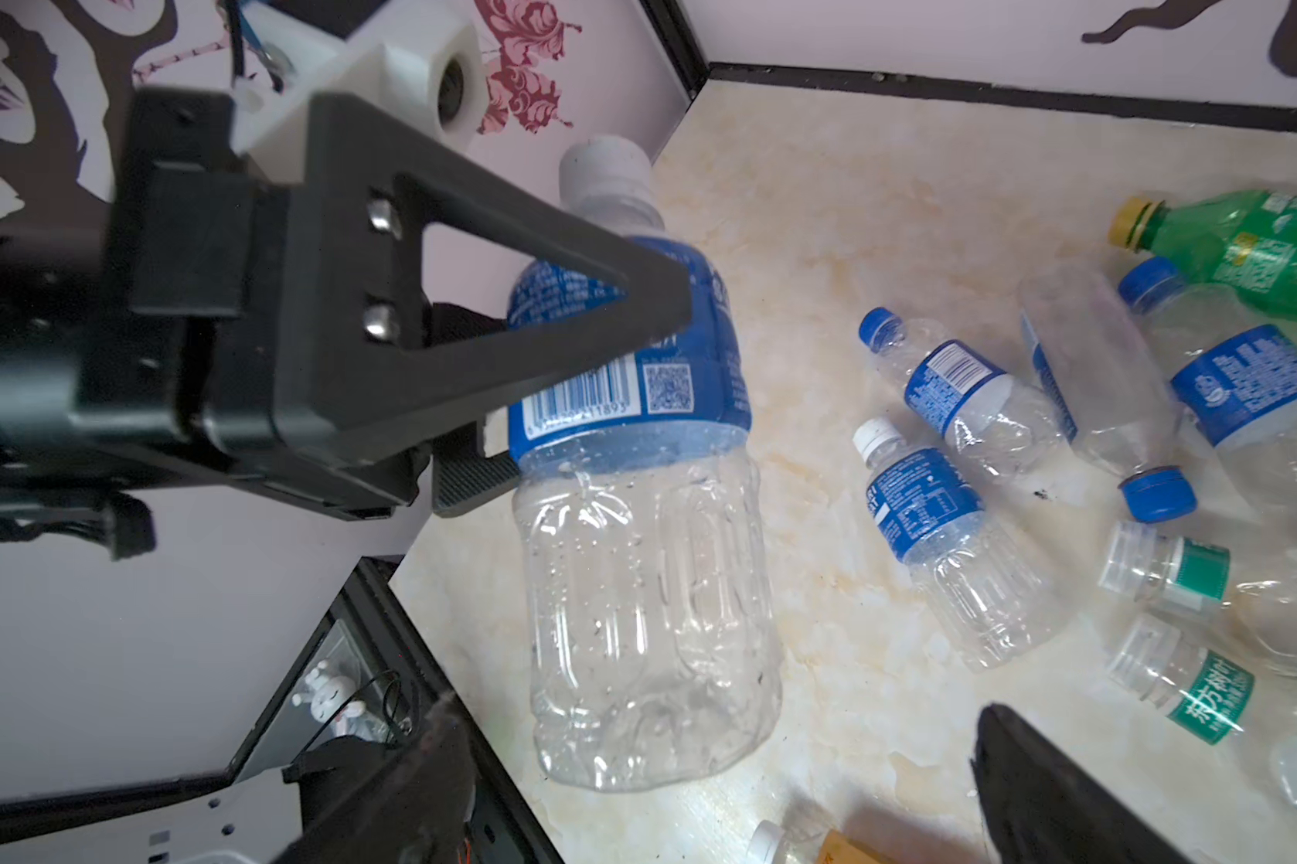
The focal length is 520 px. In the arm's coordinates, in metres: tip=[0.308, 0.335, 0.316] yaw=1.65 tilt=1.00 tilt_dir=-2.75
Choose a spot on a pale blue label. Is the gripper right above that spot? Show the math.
Pale blue label: at (1254, 372)
Spot straight below the gripper: (776, 731)
Offset right in the image ≈ 0.205 m
Offset up in the image ≈ 0.152 m
Image right, in the arm's axes = (cos(yaw), sin(yaw)) = (cos(1.65), sin(1.65)) = (-0.079, 0.997)
Image up, in the arm's axes = (-sin(yaw), cos(yaw)) = (-0.997, -0.079)
Move = offset right × image right + offset up × image up = 0.205 × (-0.079, 0.997) + 0.152 × (-0.997, -0.079) = (-0.168, 0.192) m
New position = tip + move = (0.308, 0.335) + (-0.168, 0.192) = (0.140, 0.527) m
Distance to move = √((-0.168)² + 0.192²) = 0.255 m
Lined up (within 0.02 m)? 0.255 ≥ 0.02, so no
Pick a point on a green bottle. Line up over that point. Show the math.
Green bottle: at (1295, 262)
Spot straight below the gripper: (776, 731)
Offset right in the image ≈ 0.243 m
Offset up in the image ≈ 0.210 m
Image right, in the arm's axes = (cos(yaw), sin(yaw)) = (cos(1.65), sin(1.65)) = (-0.079, 0.997)
Image up, in the arm's axes = (-sin(yaw), cos(yaw)) = (-0.997, -0.079)
Move = offset right × image right + offset up × image up = 0.243 × (-0.079, 0.997) + 0.210 × (-0.997, -0.079) = (-0.229, 0.226) m
New position = tip + move = (0.308, 0.335) + (-0.229, 0.226) = (0.079, 0.561) m
Distance to move = √((-0.229)² + 0.226²) = 0.322 m
Lined up to begin with (within 0.02 m)? 0.322 ≥ 0.02, so no
